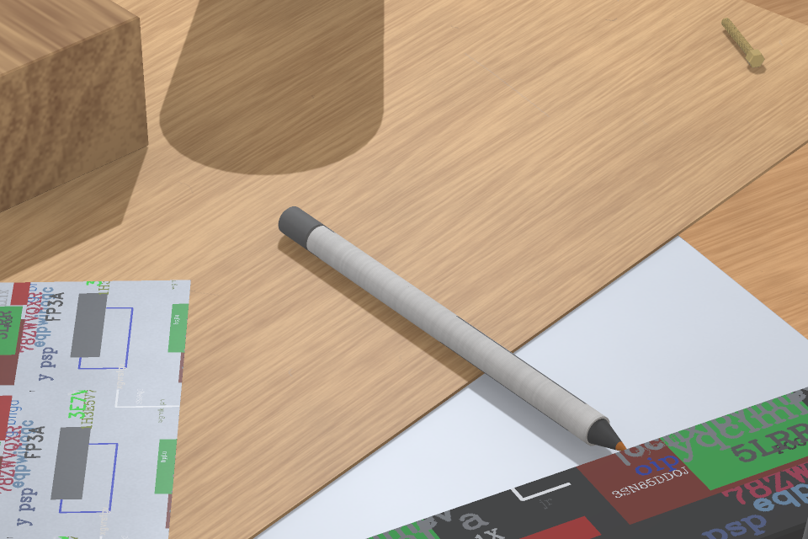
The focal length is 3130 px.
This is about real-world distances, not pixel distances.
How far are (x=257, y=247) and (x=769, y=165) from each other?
0.499 ft

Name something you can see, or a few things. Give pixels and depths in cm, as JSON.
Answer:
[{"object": "pen", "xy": [450, 330], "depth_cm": 82.9}]

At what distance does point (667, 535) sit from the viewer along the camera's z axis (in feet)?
2.320

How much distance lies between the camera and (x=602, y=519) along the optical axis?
71.2cm

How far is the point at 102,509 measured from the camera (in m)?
0.780

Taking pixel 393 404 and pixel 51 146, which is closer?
pixel 393 404

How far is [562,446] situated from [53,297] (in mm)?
152

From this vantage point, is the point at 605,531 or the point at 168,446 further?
the point at 168,446

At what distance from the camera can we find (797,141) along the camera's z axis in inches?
36.13

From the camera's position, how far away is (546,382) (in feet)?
2.649

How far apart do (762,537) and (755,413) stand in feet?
0.152

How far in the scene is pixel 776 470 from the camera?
72.6 centimetres

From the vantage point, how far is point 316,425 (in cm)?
80.8

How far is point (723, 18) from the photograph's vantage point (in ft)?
3.182

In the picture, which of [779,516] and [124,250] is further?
[124,250]

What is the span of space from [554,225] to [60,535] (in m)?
0.186

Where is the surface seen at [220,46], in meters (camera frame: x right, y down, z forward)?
(-0.057, -0.069, 0.967)

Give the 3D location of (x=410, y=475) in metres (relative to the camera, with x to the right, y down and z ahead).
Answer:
(0.002, 0.052, 0.792)
